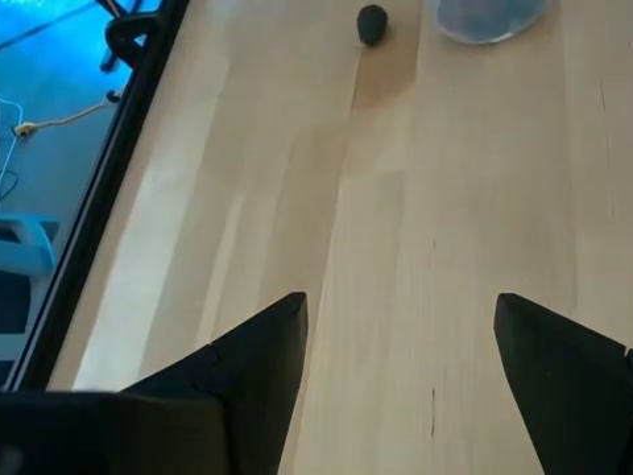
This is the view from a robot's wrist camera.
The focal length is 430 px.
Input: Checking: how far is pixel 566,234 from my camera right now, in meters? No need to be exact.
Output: 0.21 m
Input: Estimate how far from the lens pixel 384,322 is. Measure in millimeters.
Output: 236 mm
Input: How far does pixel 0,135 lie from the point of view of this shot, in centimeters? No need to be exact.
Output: 299 cm
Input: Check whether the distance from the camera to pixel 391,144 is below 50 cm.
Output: yes
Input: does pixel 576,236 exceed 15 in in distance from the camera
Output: no
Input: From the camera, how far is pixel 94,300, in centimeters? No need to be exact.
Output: 37 cm
